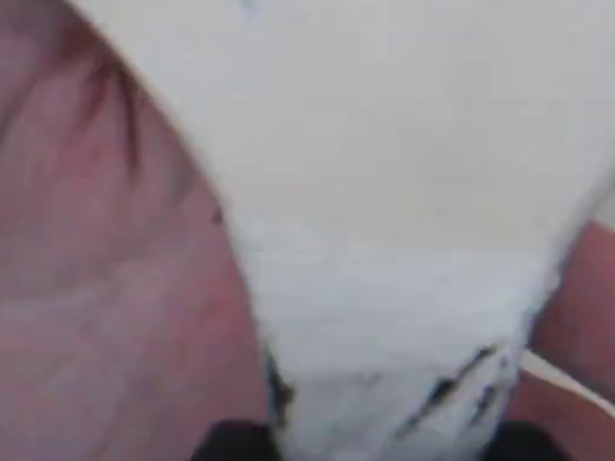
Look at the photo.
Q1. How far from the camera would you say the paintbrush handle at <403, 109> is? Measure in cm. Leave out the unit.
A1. 11.0

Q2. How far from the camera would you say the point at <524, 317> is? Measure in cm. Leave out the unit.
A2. 11.2

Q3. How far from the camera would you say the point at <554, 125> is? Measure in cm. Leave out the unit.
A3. 10.9

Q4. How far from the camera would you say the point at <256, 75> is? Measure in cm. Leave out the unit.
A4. 11.1

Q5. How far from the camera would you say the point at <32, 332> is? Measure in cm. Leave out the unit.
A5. 13.1

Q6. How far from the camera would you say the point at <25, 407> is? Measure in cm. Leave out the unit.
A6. 13.3

